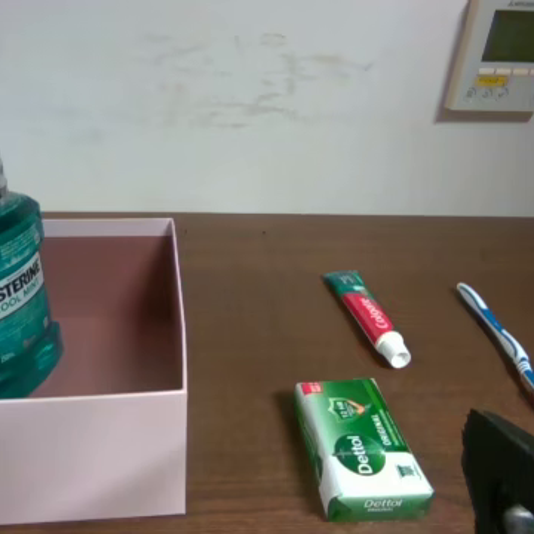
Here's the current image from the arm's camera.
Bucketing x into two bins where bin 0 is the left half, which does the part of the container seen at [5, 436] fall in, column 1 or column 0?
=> column 0
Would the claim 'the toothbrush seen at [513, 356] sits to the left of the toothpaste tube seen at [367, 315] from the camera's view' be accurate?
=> no
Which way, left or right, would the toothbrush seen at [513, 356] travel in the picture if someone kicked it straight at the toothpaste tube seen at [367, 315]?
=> left
